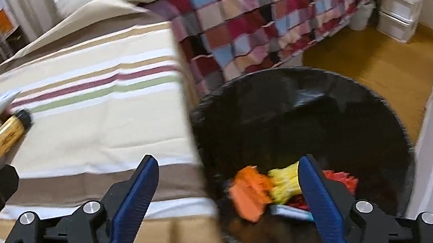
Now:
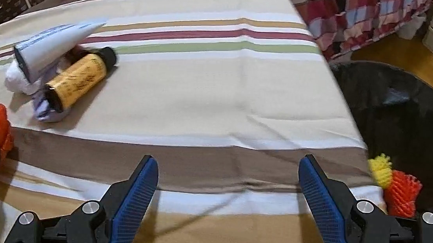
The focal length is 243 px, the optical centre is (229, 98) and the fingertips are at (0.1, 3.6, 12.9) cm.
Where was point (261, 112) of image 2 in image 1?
[109, 144]
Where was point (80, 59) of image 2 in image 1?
[6, 121]
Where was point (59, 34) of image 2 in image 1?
out of view
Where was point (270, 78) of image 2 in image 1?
[124, 114]
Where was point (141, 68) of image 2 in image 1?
[45, 122]
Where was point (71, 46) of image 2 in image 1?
[0, 112]
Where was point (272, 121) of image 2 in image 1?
[116, 150]
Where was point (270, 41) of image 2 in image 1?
[136, 80]
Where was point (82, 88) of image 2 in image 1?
[6, 142]
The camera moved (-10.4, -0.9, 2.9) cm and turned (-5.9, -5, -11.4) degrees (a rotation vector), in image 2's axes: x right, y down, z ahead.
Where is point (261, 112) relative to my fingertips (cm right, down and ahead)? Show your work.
Match in image 1: (109, 144)
Lens distortion: too large to triangulate
Depth by eye ≈ 15.5 cm
Right of the camera = (x - centre x) × depth / focal length = (261 - 229) × 15.5 / 243 = 2.0 cm
Down from the camera = (y - centre y) × depth / focal length = (112 - 98) × 15.5 / 243 = 0.9 cm
From the fingertips = (right, down, depth) - fingertips = (2.0, 0.9, 15.5) - (0.1, 3.6, 12.9) = (1.9, -2.7, 2.6) cm
Between the fingers? no
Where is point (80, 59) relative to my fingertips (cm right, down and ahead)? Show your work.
Match in image 1: (6, 121)
Lens distortion: too large to triangulate
Depth by eye ≈ 17.5 cm
Right of the camera ≈ -12.5 cm
Down from the camera ≈ -3.3 cm
From the fingertips = (right, down, depth) - fingertips = (-12.5, -3.3, 17.5) - (0.1, 3.6, 12.9) = (-12.6, -6.9, 4.6) cm
Between the fingers? no
